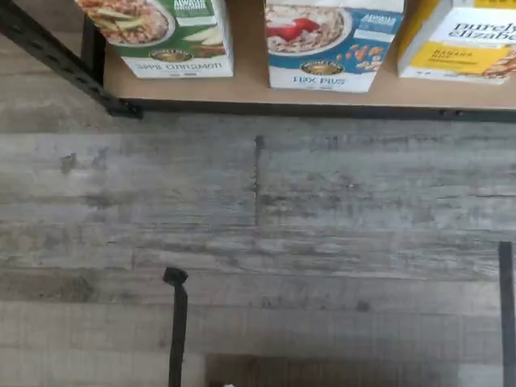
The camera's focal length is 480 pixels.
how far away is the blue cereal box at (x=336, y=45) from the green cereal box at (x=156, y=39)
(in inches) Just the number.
7.4

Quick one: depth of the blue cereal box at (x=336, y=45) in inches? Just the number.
19.7

